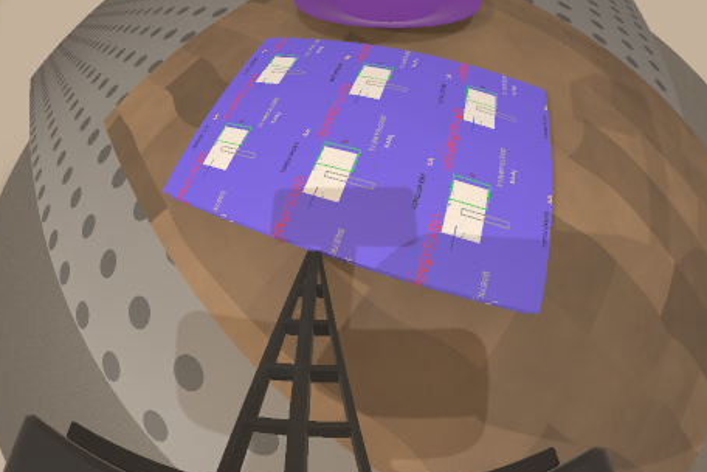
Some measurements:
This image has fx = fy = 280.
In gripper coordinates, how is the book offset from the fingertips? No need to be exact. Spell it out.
Three centimetres to the right; three centimetres up; three centimetres forward

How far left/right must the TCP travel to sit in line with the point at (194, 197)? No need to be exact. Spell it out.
Seven centimetres to the left

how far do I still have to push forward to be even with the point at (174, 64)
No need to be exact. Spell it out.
Sixteen centimetres

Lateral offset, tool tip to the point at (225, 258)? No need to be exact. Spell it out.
Five centimetres to the left

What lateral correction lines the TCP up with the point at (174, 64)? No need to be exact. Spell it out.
Fifteen centimetres to the left

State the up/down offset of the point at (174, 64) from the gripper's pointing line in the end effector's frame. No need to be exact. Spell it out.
Ten centimetres up

